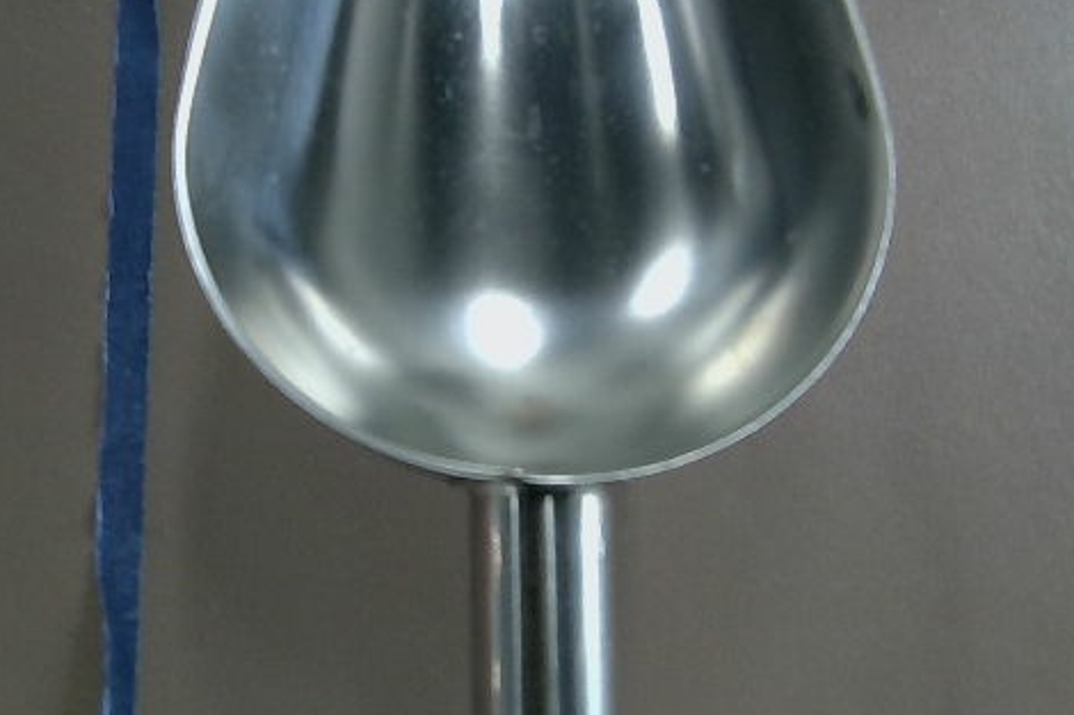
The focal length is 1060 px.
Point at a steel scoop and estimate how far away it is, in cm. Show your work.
Pixel: (533, 151)
Edge pixels: (211, 299), (867, 299)
Span in pixels = 867 - 211 = 656 px
Actual span ≈ 8.9 cm
Depth = focal length * actual span / span in pixels = 1060 * 8.9 / 656 = 14.4 cm
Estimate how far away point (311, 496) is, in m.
0.235
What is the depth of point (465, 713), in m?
0.235
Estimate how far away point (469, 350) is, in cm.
14.1
